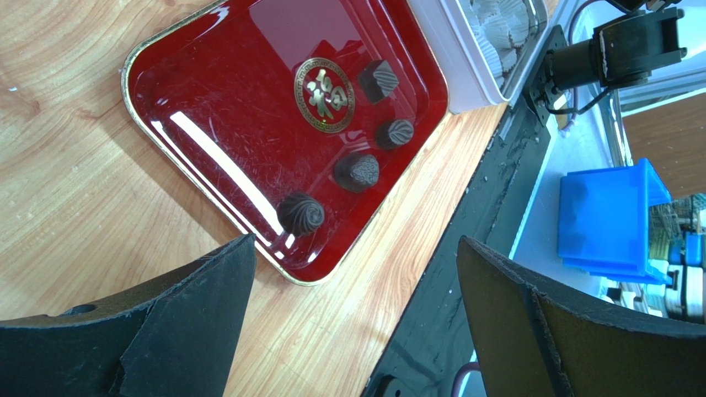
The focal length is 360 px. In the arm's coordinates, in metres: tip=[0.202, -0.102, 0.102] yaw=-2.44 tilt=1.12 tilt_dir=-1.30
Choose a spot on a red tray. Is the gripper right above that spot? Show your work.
Red tray: at (236, 127)
Where the gripper would land: (254, 241)
Error right in the picture ≈ -0.015 m
Error up in the picture ≈ 0.069 m
Picture right, in the arm's axes = (cos(yaw), sin(yaw)) = (cos(-2.44), sin(-2.44)) = (-0.764, -0.645)
Picture up, in the arm's axes = (-sin(yaw), cos(yaw)) = (0.645, -0.764)
Move = error right × picture right + error up × picture up = -0.015 × (-0.764, -0.645) + 0.069 × (0.645, -0.764) = (0.056, -0.043) m
New position = tip + move = (0.202, -0.102) + (0.056, -0.043) = (0.258, -0.145) m
Length of the move = √(0.056² + (-0.043)²) = 0.071 m
Lined up (within 0.02 m)? 0.071 ≥ 0.02, so no
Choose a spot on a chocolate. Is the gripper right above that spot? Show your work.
Chocolate: at (356, 170)
Where the gripper would land: (254, 241)
Error right in the picture ≈ 0.069 m
Error up in the picture ≈ 0.051 m
Picture right, in the arm's axes = (cos(yaw), sin(yaw)) = (cos(-2.44), sin(-2.44)) = (-0.764, -0.645)
Picture up, in the arm's axes = (-sin(yaw), cos(yaw)) = (0.645, -0.764)
Move = error right × picture right + error up × picture up = 0.069 × (-0.764, -0.645) + 0.051 × (0.645, -0.764) = (-0.020, -0.083) m
New position = tip + move = (0.202, -0.102) + (-0.020, -0.083) = (0.182, -0.185) m
Length of the move = √((-0.020)² + (-0.083)²) = 0.085 m
Lined up (within 0.02 m)? 0.085 ≥ 0.02, so no
